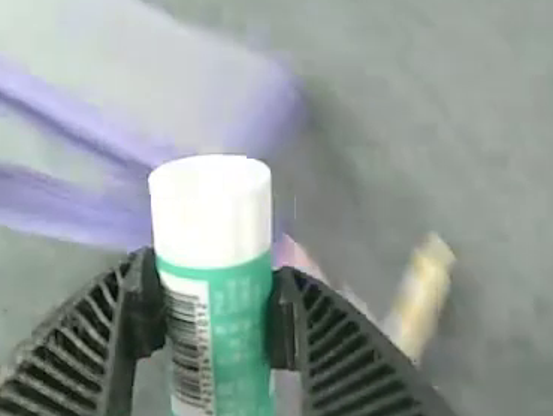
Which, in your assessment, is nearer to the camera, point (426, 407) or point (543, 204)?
point (426, 407)

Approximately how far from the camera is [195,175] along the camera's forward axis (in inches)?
5.12

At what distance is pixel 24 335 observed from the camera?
0.304m

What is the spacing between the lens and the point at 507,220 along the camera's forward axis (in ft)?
1.020

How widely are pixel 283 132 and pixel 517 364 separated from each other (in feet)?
0.490

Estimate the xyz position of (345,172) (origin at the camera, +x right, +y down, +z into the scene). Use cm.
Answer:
(3.4, -1.7, 32.6)

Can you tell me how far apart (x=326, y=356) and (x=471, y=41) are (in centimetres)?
28.3

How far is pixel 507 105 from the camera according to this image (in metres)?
0.335

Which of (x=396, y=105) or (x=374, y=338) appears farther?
(x=396, y=105)

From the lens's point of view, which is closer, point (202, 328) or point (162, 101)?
point (202, 328)

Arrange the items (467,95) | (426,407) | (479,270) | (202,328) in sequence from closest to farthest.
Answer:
(426,407)
(202,328)
(479,270)
(467,95)

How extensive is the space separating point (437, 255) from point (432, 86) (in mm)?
91

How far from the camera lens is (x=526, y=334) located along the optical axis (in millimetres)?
289

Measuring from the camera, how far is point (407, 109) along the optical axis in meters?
0.338

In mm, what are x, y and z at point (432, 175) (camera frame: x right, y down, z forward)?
(74, -15, 322)

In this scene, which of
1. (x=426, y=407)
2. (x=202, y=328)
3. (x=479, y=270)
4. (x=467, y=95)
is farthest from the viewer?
(x=467, y=95)

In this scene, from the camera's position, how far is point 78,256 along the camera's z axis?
31.7cm

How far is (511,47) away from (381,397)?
0.961 feet

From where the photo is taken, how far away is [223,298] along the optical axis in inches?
5.00

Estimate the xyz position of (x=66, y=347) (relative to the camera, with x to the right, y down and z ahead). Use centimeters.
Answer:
(-3.4, 2.2, 10.9)

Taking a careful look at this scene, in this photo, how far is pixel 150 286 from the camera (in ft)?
0.418

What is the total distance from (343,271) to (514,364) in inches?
3.14

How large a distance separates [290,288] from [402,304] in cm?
17.6
